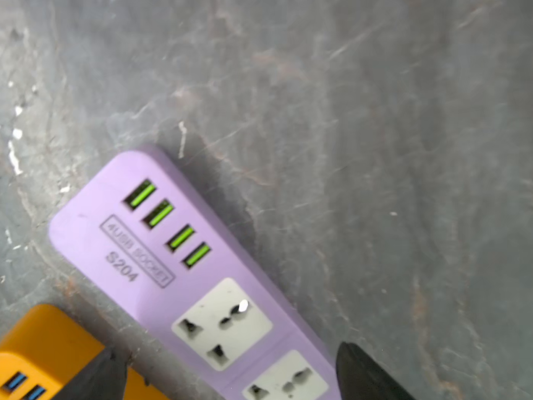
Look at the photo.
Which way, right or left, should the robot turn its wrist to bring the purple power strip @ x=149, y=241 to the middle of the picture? Left.
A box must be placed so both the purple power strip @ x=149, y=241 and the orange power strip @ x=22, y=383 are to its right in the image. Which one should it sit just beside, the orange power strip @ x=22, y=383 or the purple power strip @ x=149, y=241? The orange power strip.
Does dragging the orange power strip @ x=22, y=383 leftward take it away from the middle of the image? Yes.
